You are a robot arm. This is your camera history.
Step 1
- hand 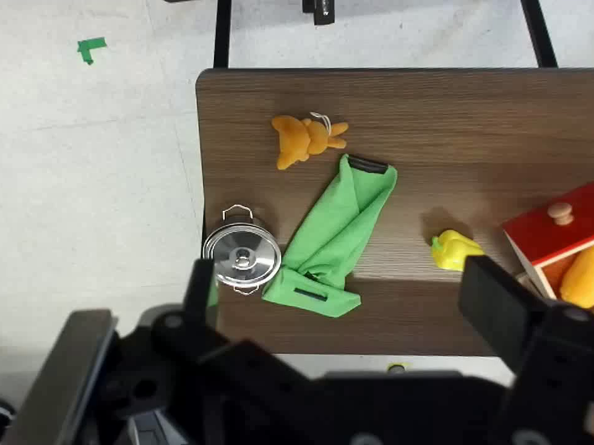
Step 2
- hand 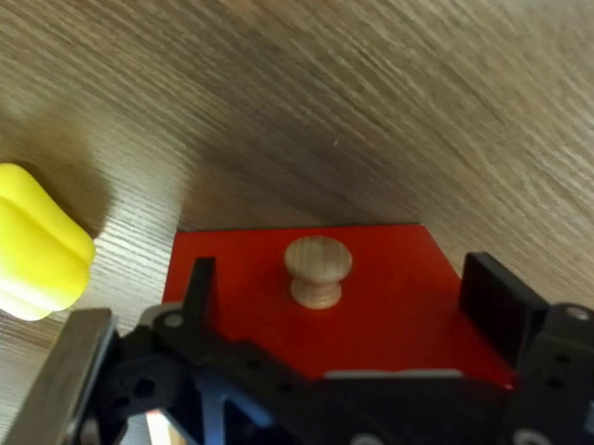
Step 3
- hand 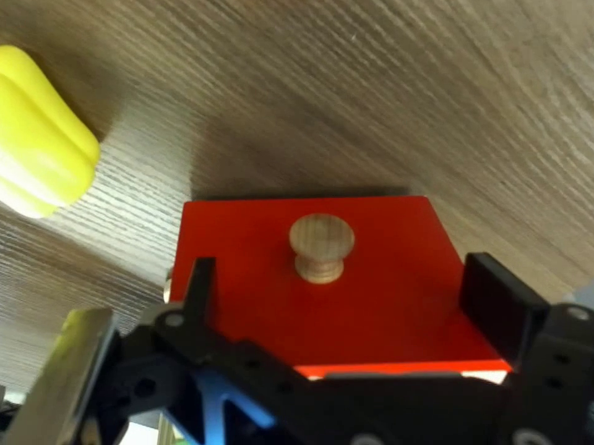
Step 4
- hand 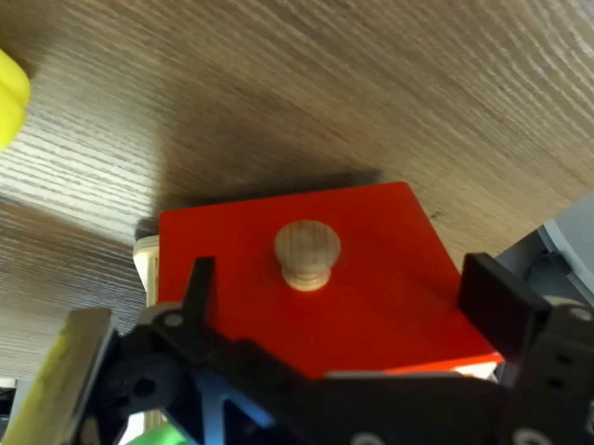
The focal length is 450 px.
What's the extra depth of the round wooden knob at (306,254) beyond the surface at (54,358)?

around 7.1 cm

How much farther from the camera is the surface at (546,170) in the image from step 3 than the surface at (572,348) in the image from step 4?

13.3 cm

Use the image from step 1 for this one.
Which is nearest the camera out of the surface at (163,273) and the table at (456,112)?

the table at (456,112)

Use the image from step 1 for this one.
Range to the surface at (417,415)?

around 8.6 cm

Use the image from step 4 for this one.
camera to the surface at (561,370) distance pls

around 9.1 cm

